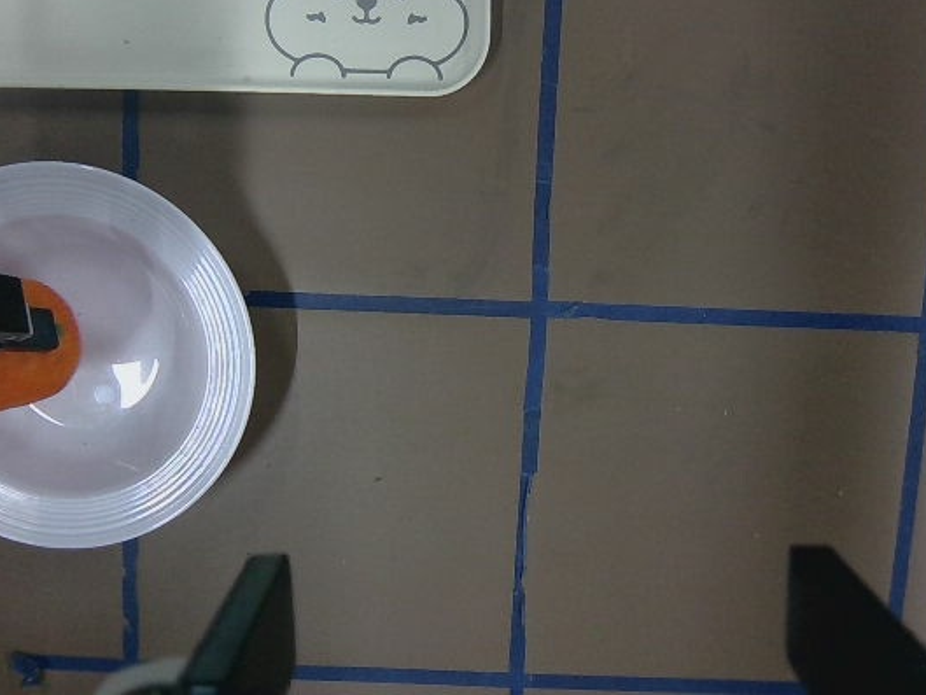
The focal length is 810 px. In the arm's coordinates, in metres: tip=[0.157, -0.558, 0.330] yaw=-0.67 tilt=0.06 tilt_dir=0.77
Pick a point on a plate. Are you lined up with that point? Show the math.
Plate: pixel (91, 466)
Where the gripper would land: (492, 343)
Offset right in the picture ≈ -0.241 m
Offset up in the picture ≈ -0.067 m
Picture right, in the arm's axes = (cos(yaw), sin(yaw)) = (cos(-0.67), sin(-0.67)) = (0.784, -0.621)
Picture up, in the arm's axes = (-sin(yaw), cos(yaw)) = (0.621, 0.784)
Move = offset right · picture right + offset up · picture up = -0.241 · (0.784, -0.621) + (-0.067) · (0.621, 0.784) = (-0.231, 0.097) m
New position = tip + move = (0.157, -0.558) + (-0.231, 0.097) = (-0.074, -0.461) m
Distance to move = √((-0.231)² + 0.097²) = 0.251 m
Lined up (within 0.02 m)? 0.251 ≥ 0.02, so no
